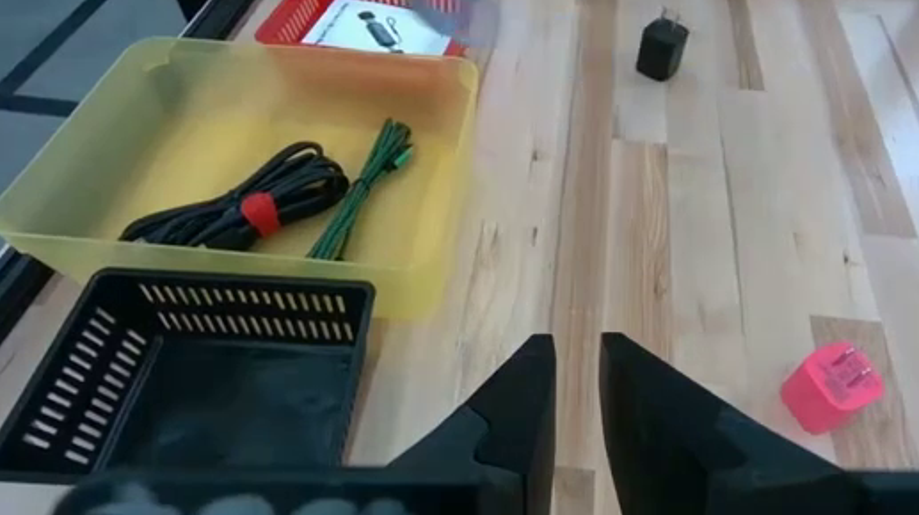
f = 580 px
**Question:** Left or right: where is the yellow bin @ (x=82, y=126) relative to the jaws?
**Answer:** left

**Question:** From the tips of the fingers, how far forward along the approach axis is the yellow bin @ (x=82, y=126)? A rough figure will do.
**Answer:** about 11in

